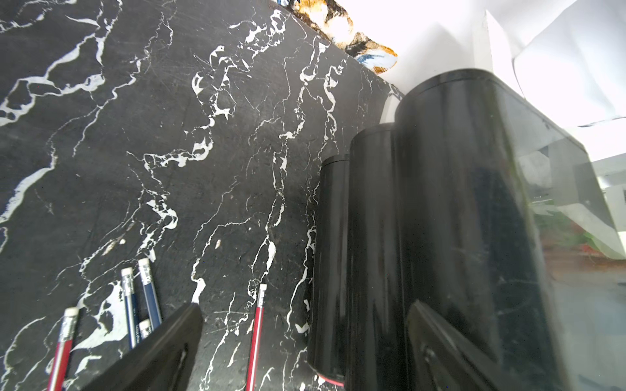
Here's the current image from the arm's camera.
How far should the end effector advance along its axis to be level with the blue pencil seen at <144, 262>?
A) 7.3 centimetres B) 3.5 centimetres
A

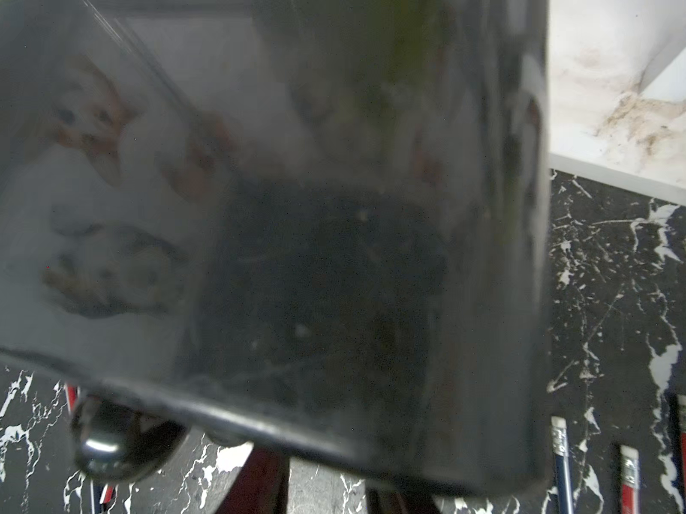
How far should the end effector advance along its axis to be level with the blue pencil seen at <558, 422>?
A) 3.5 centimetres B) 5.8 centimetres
B

